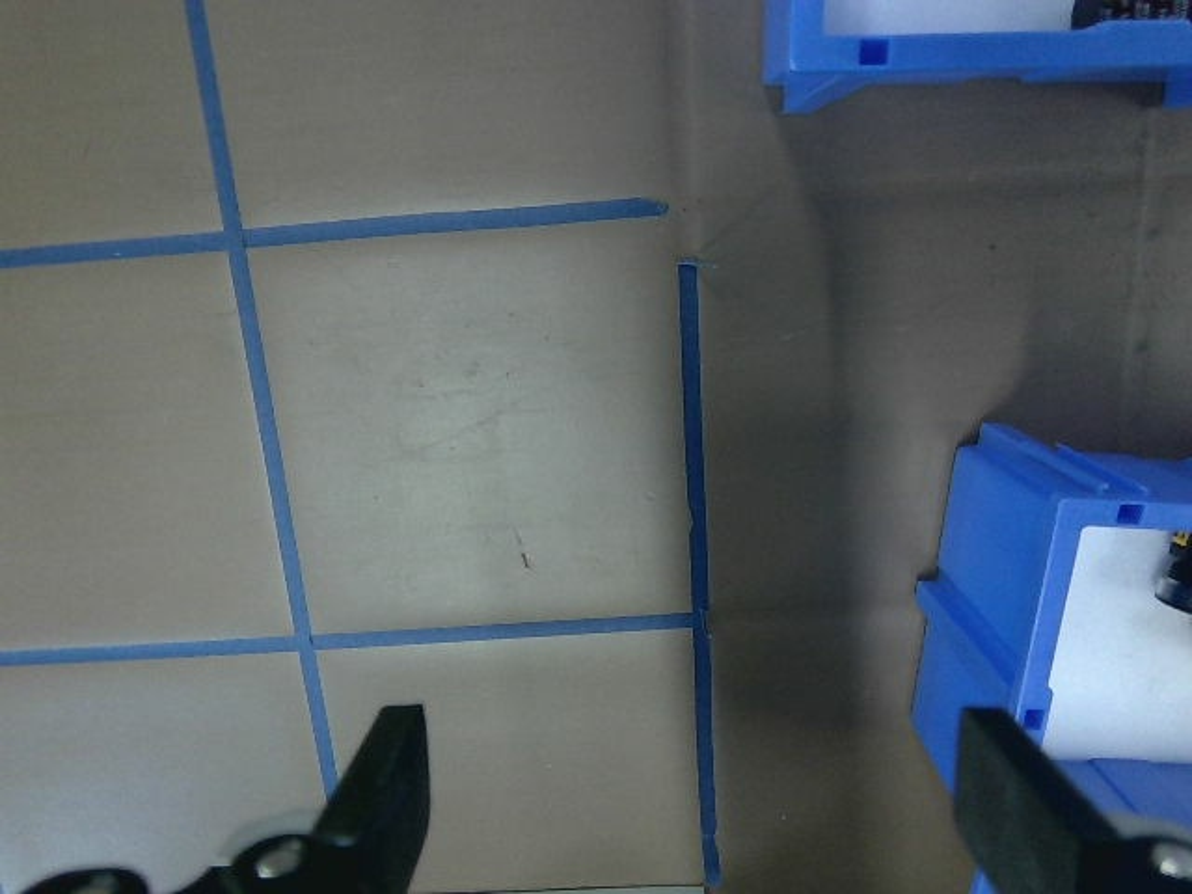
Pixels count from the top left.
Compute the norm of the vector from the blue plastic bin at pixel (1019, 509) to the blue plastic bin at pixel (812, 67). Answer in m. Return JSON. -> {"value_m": 0.219}
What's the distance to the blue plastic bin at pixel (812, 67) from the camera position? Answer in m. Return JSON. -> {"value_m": 0.331}
